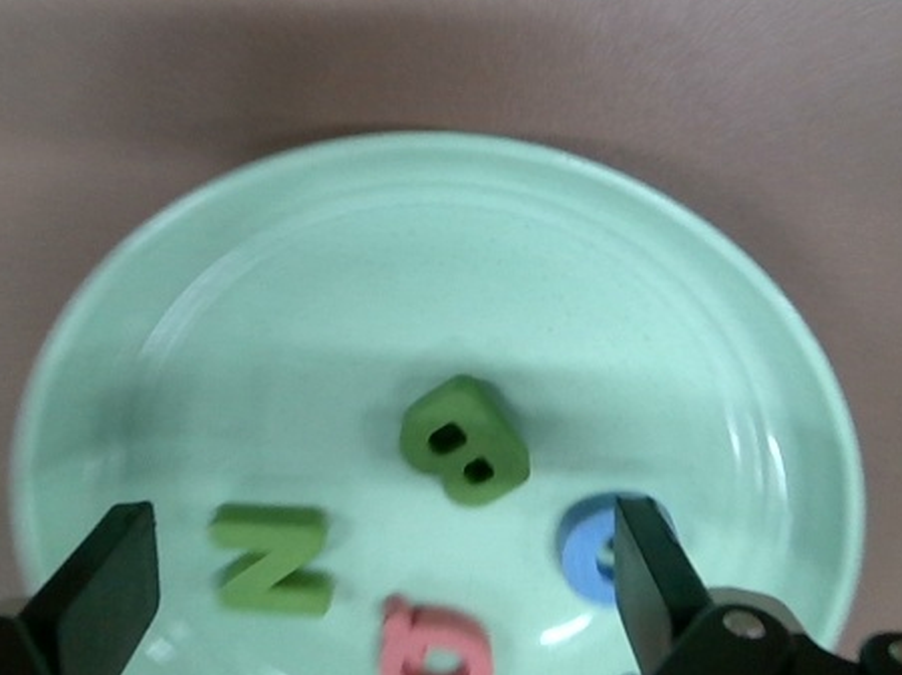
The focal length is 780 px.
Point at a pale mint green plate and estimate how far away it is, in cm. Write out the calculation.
Position in the image: (394, 189)
Edges: (19, 420), (850, 420)
Size in the image = 850 − 19 = 831 px
True size ≈ 18.9 cm
Distance from the camera = focal length × true size ÷ size in the image = 780 × 18.9 ÷ 831 = 17.7 cm
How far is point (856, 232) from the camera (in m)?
0.18
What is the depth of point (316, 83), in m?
0.18
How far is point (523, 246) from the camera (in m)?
0.18
